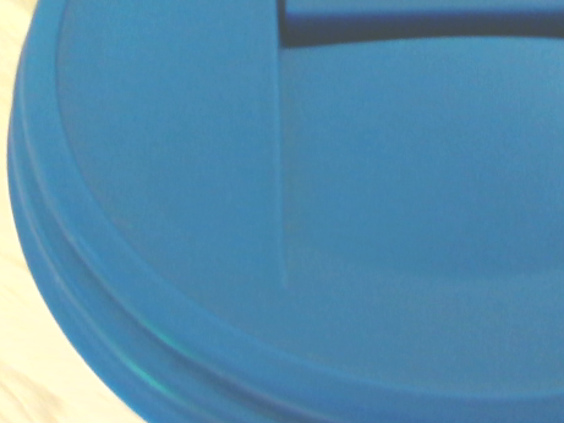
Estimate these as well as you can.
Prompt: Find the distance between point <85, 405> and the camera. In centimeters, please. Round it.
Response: 37 cm.

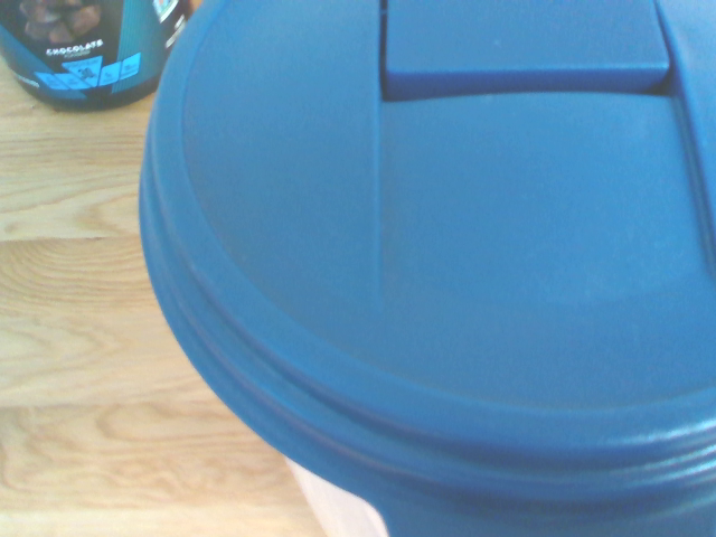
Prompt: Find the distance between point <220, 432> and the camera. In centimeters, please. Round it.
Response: 32 cm.

